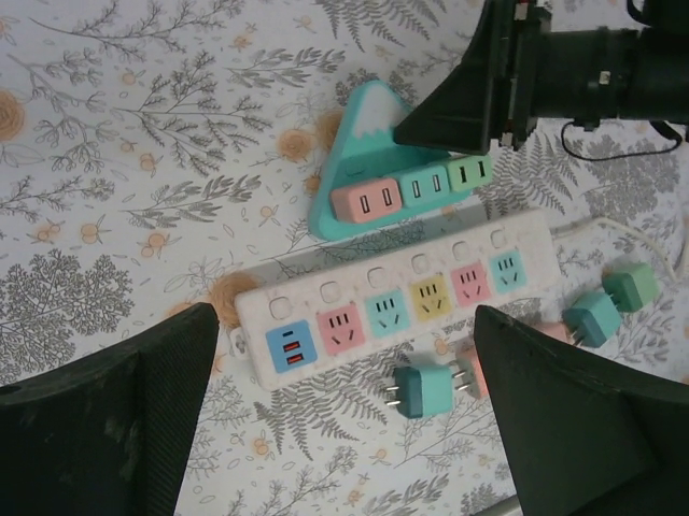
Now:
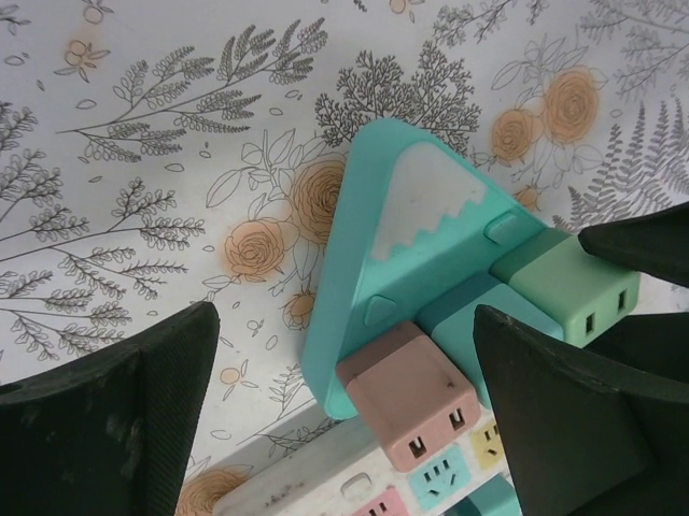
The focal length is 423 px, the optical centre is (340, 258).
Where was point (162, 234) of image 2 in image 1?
[252, 123]
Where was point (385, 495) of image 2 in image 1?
[348, 308]
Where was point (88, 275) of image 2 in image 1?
[213, 132]
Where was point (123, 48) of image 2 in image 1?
[257, 43]
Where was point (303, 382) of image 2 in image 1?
[306, 231]
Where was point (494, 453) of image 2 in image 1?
[427, 310]
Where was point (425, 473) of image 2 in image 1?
[377, 303]
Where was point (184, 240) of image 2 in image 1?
[261, 129]
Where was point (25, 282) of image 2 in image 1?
[185, 126]
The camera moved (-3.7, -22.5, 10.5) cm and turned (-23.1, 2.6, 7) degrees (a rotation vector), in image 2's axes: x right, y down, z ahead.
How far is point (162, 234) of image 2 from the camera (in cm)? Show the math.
Match in image 1: (252, 123)
Lens distortion: small
With the camera's turn undone = (252, 123) rotated by (23.1, -2.6, -7) degrees = (174, -92)
Disparity in y = -92 − 234 = -326 px
Pixels from centre = -92 − 258 = -350 px
Depth = (focal length × move down − pixels from centre × move ahead) ÷ disparity = (423 × (-22.5) − (-350) × 10.5) ÷ (-326) = (-9517.5 − (-3675)) ÷ (-326) = -5842.5 ÷ (-326) = 17.9 cm
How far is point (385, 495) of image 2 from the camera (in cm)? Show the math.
Match in image 1: (348, 308)
Lens distortion: small
With the camera's turn undone = (348, 308) rotated by (23.1, -2.6, -7) degrees = (324, 134)
Disparity in y = 134 − 495 = -361 px
Pixels from centre = 134 − 258 = -124 px
Depth = (focal length × move down − pixels from centre × move ahead) ÷ disparity = (423 × (-22.5) − (-124) × 10.5) ÷ (-361) = (-9517.5 − (-1302)) ÷ (-361) = -8215.5 ÷ (-361) = 22.8 cm
